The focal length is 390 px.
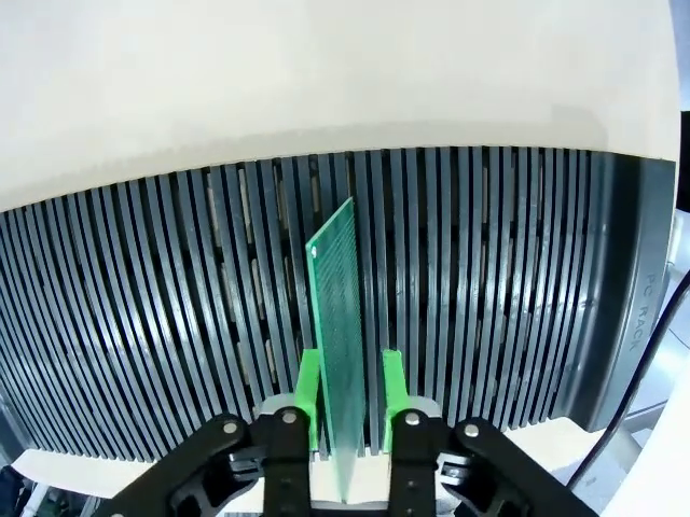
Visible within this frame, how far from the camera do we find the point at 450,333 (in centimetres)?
19.9

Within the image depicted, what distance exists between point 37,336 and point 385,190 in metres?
0.219

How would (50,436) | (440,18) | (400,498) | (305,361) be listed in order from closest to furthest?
(400,498) < (305,361) < (440,18) < (50,436)

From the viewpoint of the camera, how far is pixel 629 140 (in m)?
0.188

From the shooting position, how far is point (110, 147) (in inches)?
6.66

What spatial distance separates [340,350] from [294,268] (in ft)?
0.173

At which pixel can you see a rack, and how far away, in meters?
(518, 280), 0.187 meters

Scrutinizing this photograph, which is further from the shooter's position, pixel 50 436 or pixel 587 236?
pixel 50 436

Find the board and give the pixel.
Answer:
(340, 312)

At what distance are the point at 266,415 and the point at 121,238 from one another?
0.399ft

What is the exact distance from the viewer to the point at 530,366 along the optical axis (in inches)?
8.19

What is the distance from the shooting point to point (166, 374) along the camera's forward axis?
0.193m

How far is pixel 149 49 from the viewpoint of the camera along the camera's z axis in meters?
0.154

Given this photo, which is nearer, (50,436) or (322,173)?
(322,173)

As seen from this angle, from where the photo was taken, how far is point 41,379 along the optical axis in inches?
7.41

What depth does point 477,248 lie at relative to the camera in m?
0.181

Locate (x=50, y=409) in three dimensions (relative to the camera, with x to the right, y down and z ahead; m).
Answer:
(-0.204, 0.098, 0.199)

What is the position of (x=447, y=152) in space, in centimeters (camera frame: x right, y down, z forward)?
(4.6, -5.3, 16.4)

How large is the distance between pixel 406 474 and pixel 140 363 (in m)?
0.167
